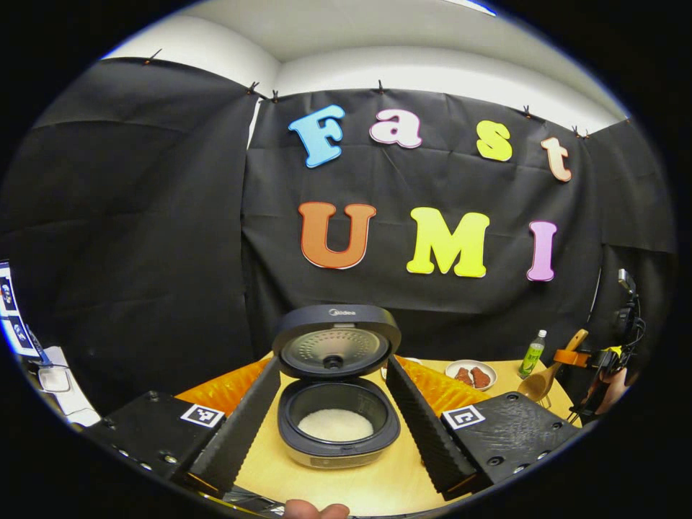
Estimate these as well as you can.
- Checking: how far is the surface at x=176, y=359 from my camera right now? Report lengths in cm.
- It's about 64.9 centimeters away.
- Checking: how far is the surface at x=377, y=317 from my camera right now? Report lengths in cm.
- It's about 32.9 centimeters away.
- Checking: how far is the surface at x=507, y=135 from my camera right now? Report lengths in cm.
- It's about 69.8 centimeters away.
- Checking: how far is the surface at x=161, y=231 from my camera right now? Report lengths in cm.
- It's about 61.2 centimeters away.
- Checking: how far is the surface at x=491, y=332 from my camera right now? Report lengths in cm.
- It's about 80.2 centimeters away.
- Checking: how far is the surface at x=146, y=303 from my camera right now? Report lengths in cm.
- It's about 56.8 centimeters away.
